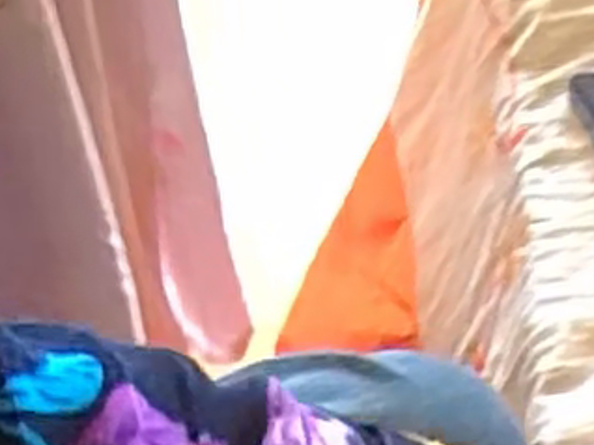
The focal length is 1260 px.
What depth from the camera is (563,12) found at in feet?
2.286

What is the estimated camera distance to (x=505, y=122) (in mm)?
672

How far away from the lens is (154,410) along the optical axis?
258mm

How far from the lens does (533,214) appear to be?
59.9 centimetres

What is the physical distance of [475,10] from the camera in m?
0.749

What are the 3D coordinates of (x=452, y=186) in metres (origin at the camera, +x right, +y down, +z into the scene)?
(0.092, -0.021, 0.739)

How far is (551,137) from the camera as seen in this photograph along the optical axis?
640 millimetres

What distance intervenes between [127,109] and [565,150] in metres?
0.242

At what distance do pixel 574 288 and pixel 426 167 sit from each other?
231 millimetres

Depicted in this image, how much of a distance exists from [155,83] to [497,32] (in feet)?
0.654

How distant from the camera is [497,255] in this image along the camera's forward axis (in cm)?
62.7

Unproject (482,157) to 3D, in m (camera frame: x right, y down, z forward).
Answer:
(0.106, -0.037, 0.710)

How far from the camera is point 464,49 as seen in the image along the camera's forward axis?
75.3 centimetres

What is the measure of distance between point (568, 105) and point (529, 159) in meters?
0.043

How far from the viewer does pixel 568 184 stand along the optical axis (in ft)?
2.028

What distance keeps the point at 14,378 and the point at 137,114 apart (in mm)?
483

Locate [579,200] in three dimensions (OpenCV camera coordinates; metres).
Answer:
(0.138, -0.010, 0.605)

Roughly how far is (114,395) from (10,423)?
24 mm
